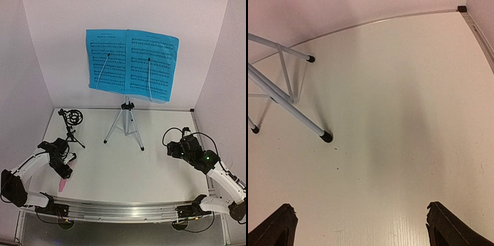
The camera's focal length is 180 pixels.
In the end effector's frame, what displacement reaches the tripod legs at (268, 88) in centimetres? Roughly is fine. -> 16 cm to the left; 2 cm up; 22 cm forward.
